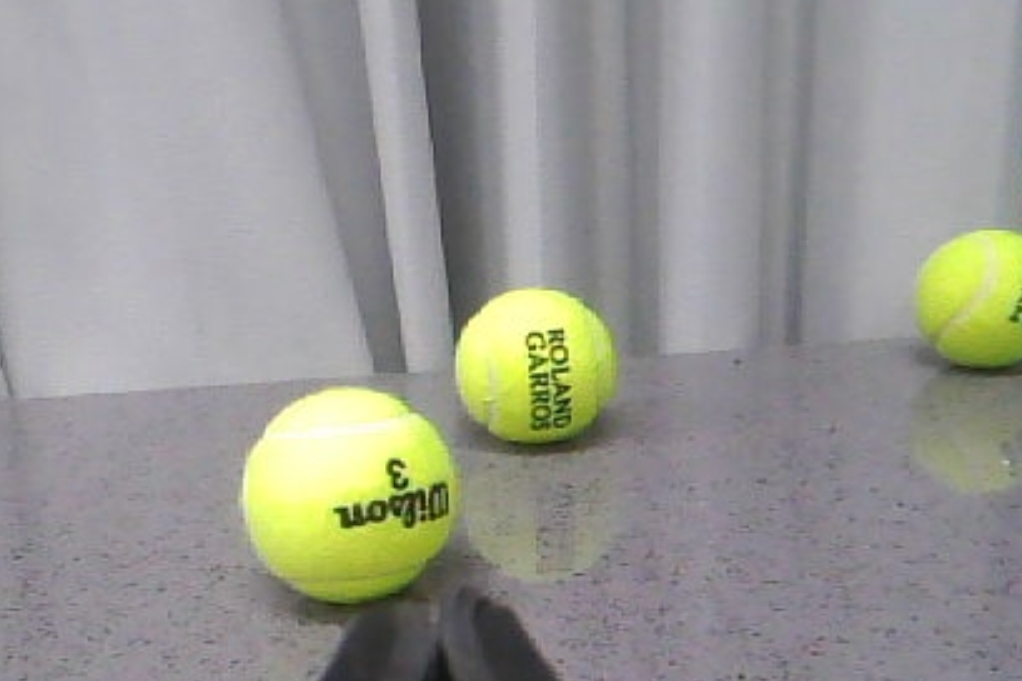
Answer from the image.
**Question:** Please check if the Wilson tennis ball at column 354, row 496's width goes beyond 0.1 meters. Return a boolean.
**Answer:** false

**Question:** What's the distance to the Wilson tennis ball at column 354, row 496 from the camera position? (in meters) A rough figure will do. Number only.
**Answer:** 0.36

